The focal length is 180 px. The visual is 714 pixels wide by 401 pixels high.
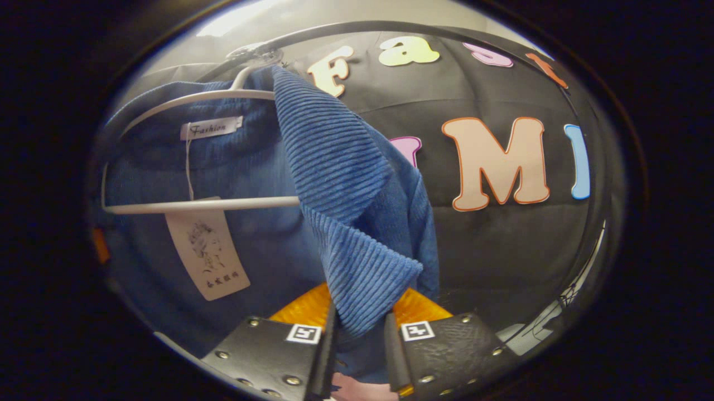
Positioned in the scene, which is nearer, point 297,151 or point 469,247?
point 297,151

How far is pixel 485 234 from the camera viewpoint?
1.343 ft

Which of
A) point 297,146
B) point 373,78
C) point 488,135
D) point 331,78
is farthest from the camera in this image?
point 331,78

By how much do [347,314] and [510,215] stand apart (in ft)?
1.724

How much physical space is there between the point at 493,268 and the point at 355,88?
2.757 feet

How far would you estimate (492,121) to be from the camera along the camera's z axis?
344mm

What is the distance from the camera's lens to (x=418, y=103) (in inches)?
17.06

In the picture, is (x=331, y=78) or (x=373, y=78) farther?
(x=331, y=78)

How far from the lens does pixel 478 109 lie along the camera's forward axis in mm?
355

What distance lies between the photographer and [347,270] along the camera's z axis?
8.3cm

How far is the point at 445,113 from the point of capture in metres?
0.402

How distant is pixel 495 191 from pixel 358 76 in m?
0.650

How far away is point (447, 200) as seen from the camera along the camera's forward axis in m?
0.452

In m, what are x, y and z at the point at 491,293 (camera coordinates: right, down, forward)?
(0.443, 0.337, 0.394)

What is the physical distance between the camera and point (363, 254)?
0.081 m

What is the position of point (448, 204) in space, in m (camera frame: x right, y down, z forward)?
(0.251, -0.001, 0.451)

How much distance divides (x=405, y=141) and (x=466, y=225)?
32.5 cm

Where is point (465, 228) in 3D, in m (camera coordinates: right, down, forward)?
(0.303, 0.076, 0.436)

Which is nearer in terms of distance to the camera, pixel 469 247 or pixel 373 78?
pixel 469 247

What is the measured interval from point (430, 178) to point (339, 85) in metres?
0.534

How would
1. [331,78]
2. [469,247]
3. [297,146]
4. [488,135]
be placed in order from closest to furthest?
[297,146] < [488,135] < [469,247] < [331,78]

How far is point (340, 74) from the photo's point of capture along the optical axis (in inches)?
21.16

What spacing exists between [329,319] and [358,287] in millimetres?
25
